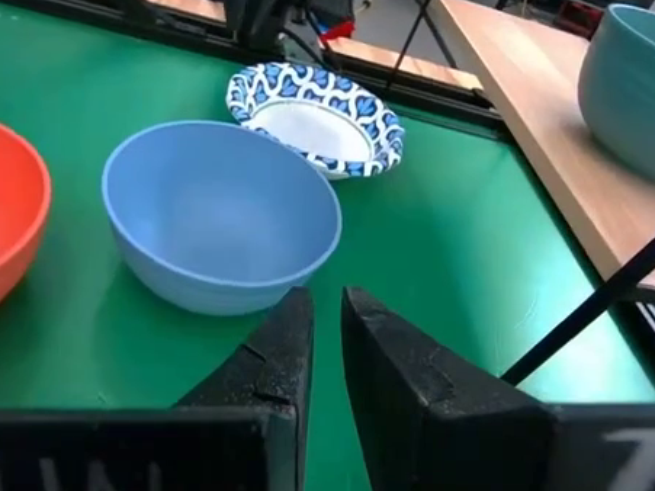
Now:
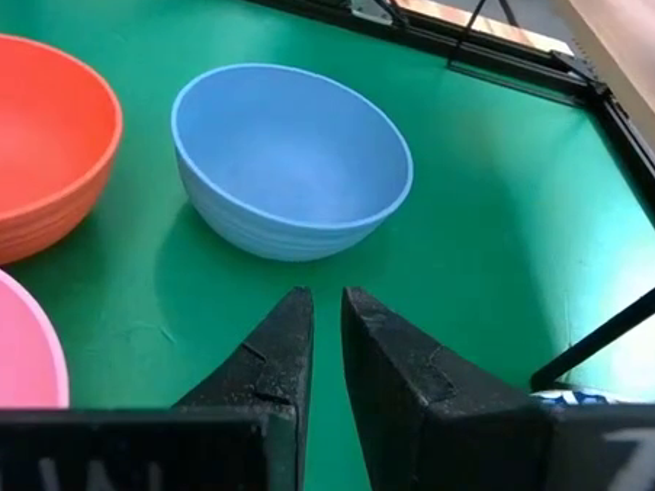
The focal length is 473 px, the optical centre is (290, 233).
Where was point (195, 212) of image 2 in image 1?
[131, 274]
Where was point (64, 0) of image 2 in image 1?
out of view
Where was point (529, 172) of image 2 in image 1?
[458, 206]
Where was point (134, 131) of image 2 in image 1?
[68, 190]
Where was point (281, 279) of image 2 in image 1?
[221, 334]
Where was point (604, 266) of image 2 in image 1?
[530, 294]
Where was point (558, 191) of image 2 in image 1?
[485, 223]
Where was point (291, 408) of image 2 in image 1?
on the gripper
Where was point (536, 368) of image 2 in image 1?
hidden
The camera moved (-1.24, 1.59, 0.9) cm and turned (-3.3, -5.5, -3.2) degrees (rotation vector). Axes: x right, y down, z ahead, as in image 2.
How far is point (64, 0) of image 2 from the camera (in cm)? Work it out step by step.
Match in image 1: out of view, so can't triangulate
Depth by eye ≈ 47.3 cm
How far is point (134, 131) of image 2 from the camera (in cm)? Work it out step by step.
Match in image 1: (68, 190)
Lens distortion: small
Corrected for the turn = (68, 190) rotated by (3.3, 5.5, 3.2) degrees = (123, 154)
Shift in y = 154 − 131 = 23 px
Pixels from centre = 154 − 233 = -79 px
Depth = (focal length × move down − pixels from centre × move ahead) ÷ shift = (473 × 1.59 − (-79) × 0.9) ÷ 23 = (752.07 − (-71.1)) ÷ 23 = 823.17 ÷ 23 = 35.8 cm
